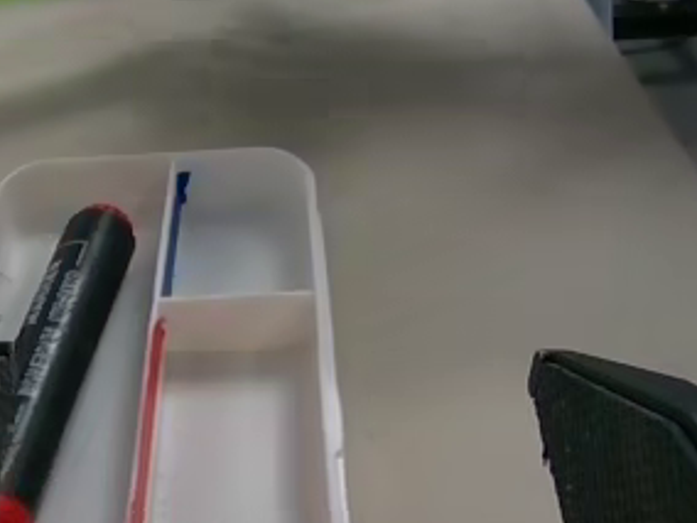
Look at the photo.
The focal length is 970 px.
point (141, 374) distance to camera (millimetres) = 223
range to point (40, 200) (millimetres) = 263
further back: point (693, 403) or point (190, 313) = point (190, 313)
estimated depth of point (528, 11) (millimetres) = 363
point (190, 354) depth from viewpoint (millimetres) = 224
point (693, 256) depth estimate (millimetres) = 260
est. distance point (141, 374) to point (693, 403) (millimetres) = 161
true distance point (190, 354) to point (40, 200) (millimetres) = 73
